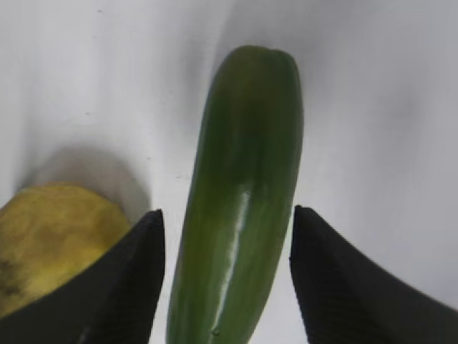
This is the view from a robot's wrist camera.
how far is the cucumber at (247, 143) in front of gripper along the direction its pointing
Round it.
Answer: 1 inch
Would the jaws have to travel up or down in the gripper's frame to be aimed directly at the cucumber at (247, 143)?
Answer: Up
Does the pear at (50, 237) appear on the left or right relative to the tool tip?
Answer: Left
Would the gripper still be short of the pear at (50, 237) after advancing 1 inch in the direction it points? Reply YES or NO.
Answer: NO
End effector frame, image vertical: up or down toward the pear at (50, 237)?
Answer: Down
